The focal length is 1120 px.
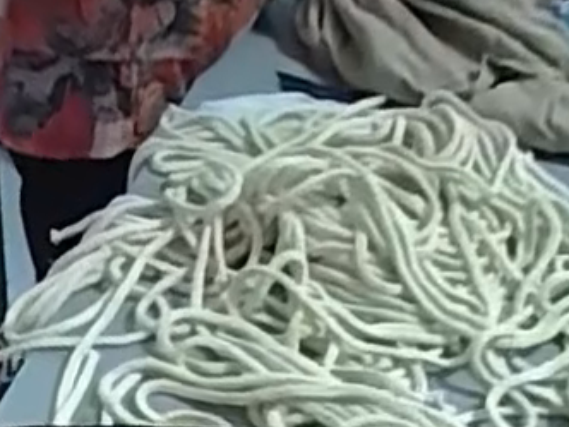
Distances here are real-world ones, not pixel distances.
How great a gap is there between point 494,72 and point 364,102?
119mm

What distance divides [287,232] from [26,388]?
0.676ft

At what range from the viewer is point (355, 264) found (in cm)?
75.8

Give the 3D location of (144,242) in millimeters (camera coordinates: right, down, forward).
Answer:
(-98, 20, 783)

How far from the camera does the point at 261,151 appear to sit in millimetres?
901

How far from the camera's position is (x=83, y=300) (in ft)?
2.491

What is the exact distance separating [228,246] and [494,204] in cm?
19.7

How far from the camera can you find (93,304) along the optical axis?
2.466ft

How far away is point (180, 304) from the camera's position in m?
0.742

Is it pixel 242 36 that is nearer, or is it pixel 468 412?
pixel 468 412

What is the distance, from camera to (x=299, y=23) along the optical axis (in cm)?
108.3

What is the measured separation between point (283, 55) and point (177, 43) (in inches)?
5.66

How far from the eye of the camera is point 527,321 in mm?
751

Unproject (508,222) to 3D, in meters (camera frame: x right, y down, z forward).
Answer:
(0.159, 0.007, 0.828)

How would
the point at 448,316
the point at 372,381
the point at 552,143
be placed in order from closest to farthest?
the point at 372,381 → the point at 448,316 → the point at 552,143

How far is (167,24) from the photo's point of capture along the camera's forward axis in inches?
37.72

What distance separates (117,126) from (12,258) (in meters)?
0.333

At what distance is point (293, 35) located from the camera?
107.4 cm

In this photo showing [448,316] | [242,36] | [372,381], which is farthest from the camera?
[242,36]

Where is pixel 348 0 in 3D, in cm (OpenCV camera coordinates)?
(5.5, -18.6, 101.9)

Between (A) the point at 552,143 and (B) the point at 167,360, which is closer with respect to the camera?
(B) the point at 167,360

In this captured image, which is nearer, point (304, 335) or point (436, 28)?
point (304, 335)

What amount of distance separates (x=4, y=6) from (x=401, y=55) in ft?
1.175
